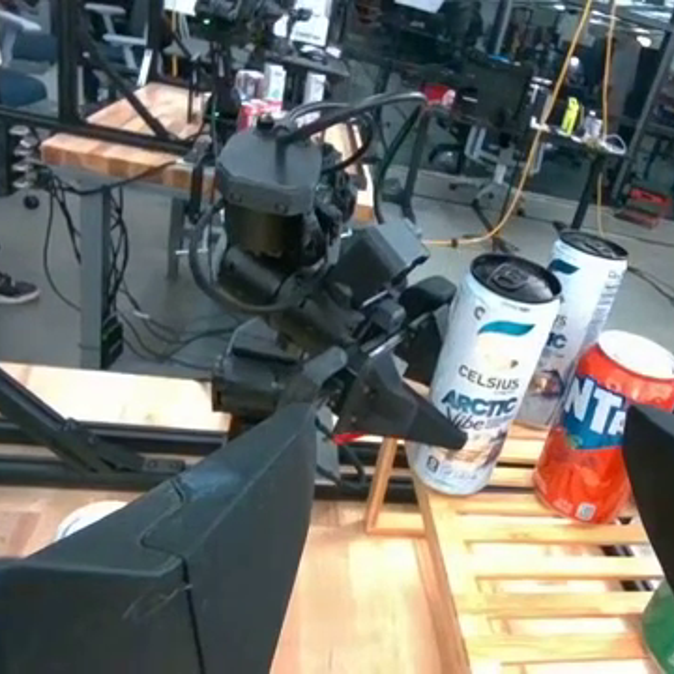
Input: With y measured downward from the top of the image, whose center has the higher y number, the red can near (626,373) or the silver can near (588,263)?
Output: the red can
Input: Which edge of the silver can near (588,263), left or right as the camera sees it, should a person grab to hold it at the end nearest the gripper?
Output: left
